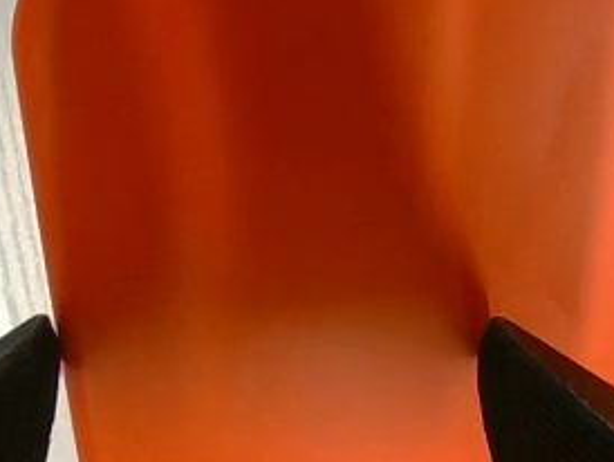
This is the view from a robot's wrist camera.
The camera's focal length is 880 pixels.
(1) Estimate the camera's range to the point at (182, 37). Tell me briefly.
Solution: In this image, the depth of the point at (182, 37) is roughly 12 centimetres.
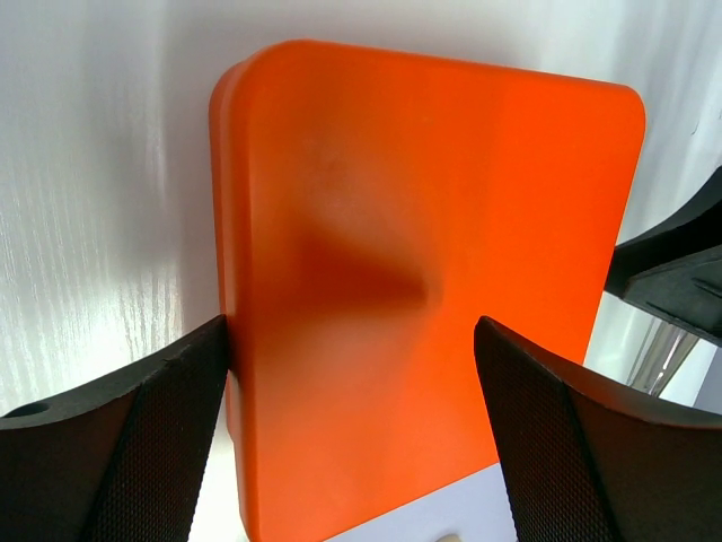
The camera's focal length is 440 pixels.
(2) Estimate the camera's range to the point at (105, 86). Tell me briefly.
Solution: In this image, the depth of the point at (105, 86) is roughly 14 centimetres.
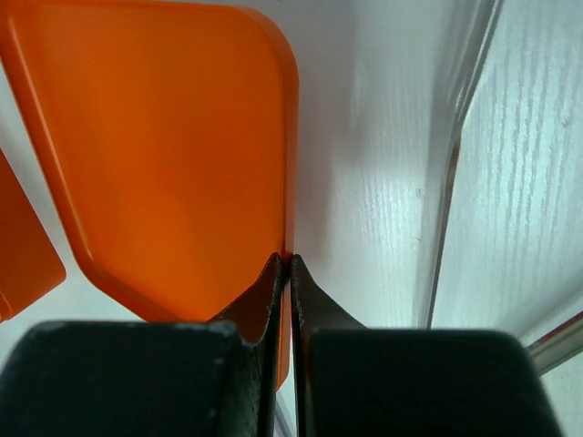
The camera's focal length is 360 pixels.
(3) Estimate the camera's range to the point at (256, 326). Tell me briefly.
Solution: In this image, the depth of the point at (256, 326) is roughly 8 centimetres.
